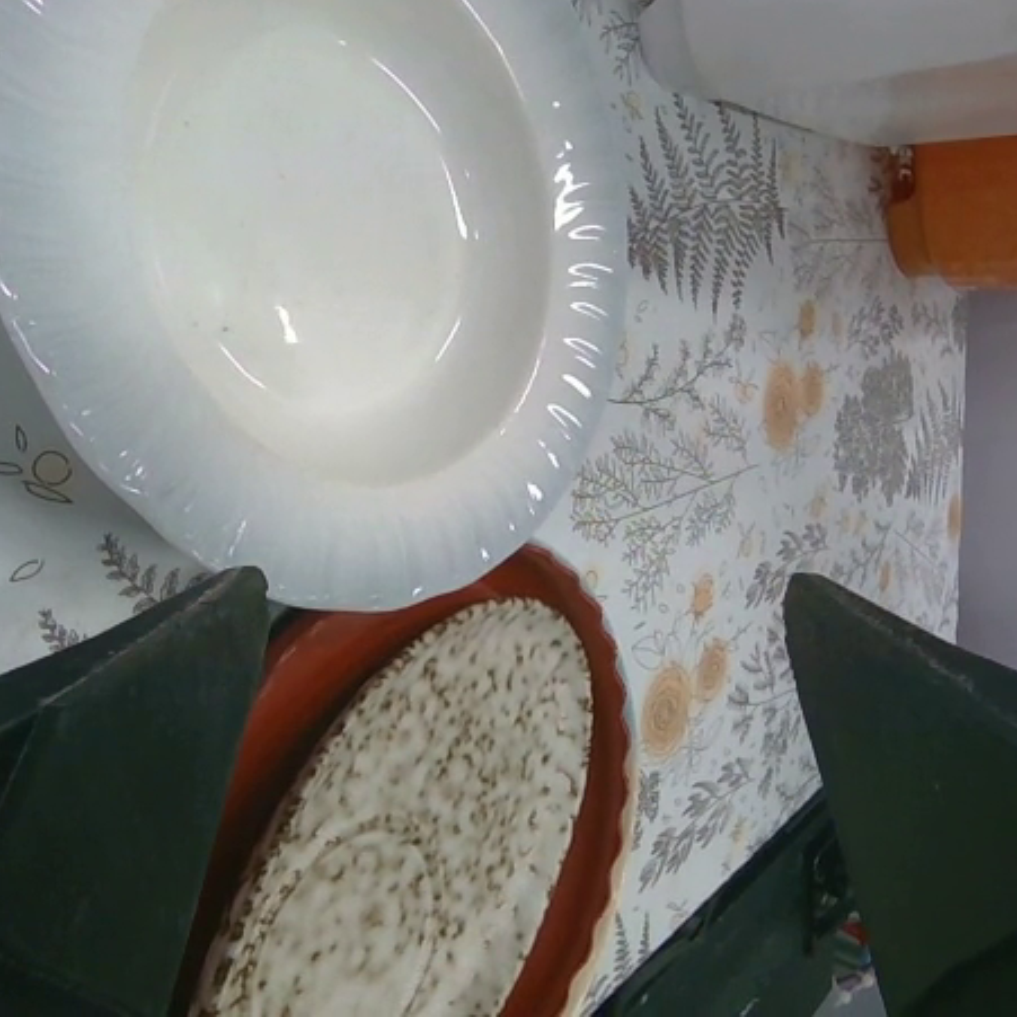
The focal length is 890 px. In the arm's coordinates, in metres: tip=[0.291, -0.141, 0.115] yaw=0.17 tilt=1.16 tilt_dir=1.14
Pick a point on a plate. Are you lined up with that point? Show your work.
Plate: at (296, 181)
Going straight down, the gripper lands at: (298, 563)
Error right in the image: about 0.018 m
Error up in the image: about 0.090 m
Image right, in the arm's axes = (cos(yaw), sin(yaw)) = (cos(0.17), sin(0.17)) = (0.986, 0.169)
Image up, in the arm's axes = (-sin(yaw), cos(yaw)) = (-0.169, 0.986)
Move = error right * image right + error up * image up = 0.018 * (0.986, 0.169) + 0.090 * (-0.169, 0.986) = (0.003, 0.092) m
New position = tip + move = (0.291, -0.141) + (0.003, 0.092) = (0.294, -0.049) m
Distance to move = sqrt(0.003^2 + 0.092^2) = 0.092 m
Lined up (within 0.02 m)? 0.092 >= 0.02, so no
